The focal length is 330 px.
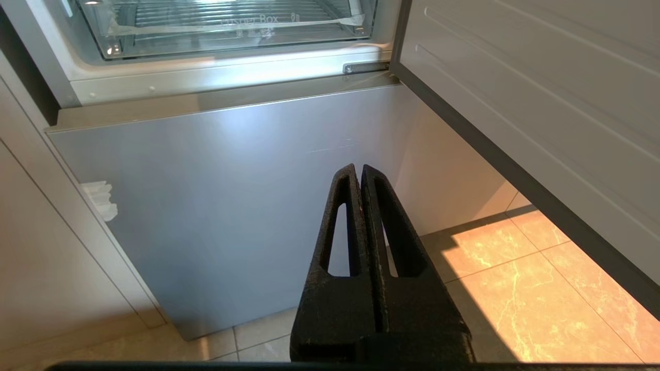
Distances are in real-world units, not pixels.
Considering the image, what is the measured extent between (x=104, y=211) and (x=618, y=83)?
72.9cm

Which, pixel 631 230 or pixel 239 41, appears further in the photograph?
pixel 239 41

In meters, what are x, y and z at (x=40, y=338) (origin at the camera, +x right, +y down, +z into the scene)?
(-0.790, 0.422, 0.907)

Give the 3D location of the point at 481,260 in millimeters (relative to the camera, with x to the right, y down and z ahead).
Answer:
(598, 300, 1311)

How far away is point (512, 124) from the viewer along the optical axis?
1.327ft

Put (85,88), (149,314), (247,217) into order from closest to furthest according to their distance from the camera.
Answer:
1. (85,88)
2. (247,217)
3. (149,314)

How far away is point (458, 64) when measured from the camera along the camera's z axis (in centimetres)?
46.3

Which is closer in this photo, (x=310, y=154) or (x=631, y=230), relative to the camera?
(x=631, y=230)

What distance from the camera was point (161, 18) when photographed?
1.772 ft

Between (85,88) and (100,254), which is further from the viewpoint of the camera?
(100,254)

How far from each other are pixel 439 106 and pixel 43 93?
0.620 metres

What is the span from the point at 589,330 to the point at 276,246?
44.38 inches

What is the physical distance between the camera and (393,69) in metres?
0.618

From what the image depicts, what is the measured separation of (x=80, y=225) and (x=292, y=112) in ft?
1.702

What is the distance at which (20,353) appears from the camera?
0.923 meters

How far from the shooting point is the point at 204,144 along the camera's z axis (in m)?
0.569

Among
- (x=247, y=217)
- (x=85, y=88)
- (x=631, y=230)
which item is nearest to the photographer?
(x=631, y=230)

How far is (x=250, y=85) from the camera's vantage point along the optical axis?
59.4 cm

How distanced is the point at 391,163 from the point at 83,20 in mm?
607

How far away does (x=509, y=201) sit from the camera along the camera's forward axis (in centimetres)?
131.9

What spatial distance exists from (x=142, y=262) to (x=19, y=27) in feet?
1.509

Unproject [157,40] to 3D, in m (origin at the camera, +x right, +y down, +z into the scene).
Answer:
(-0.281, -0.234, 0.543)

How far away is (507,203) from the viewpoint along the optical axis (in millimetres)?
1318
